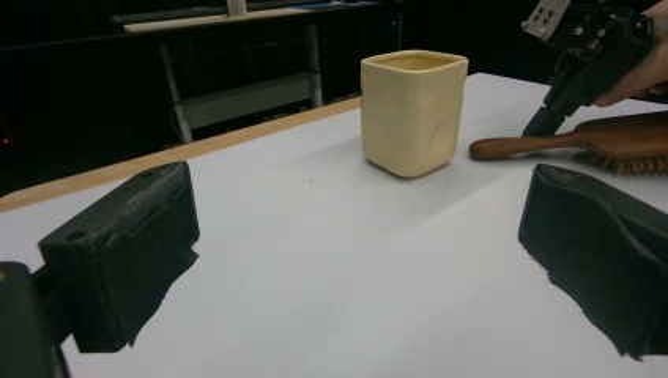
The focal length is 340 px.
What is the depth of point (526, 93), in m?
0.569
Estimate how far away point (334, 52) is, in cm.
238.5
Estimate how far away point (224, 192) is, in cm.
34.9
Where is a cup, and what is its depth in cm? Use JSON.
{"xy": [413, 79], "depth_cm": 29.3}
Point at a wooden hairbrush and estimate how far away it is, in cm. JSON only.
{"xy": [623, 140], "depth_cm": 32.8}
